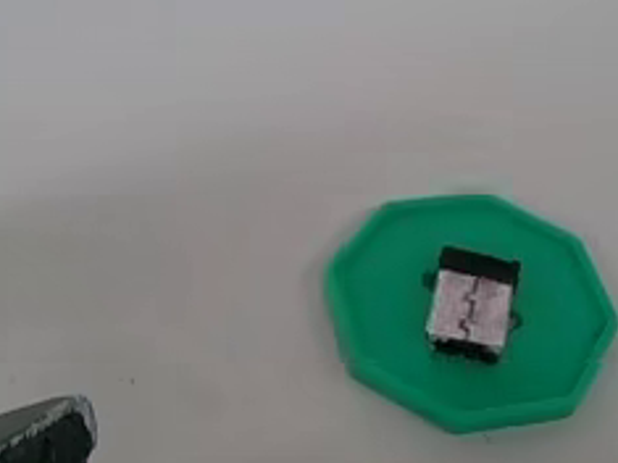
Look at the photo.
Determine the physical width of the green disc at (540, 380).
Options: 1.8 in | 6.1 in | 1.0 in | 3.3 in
1.8 in
